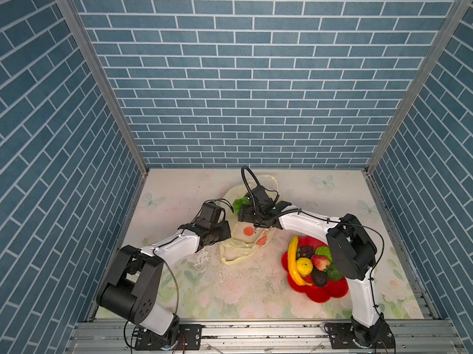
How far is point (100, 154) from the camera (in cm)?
90.7
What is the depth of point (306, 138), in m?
1.129
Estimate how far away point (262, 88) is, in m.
0.935
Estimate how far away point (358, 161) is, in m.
1.247
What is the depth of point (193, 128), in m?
1.079
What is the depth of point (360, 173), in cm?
123.1
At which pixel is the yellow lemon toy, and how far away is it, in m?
(304, 266), 0.844 m
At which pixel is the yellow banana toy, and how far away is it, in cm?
(292, 249), 87.2 cm
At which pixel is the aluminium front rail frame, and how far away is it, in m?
(227, 351), 0.732 m
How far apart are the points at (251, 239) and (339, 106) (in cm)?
67.1
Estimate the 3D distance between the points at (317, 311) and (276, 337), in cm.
16.3
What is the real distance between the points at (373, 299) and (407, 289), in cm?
36.0
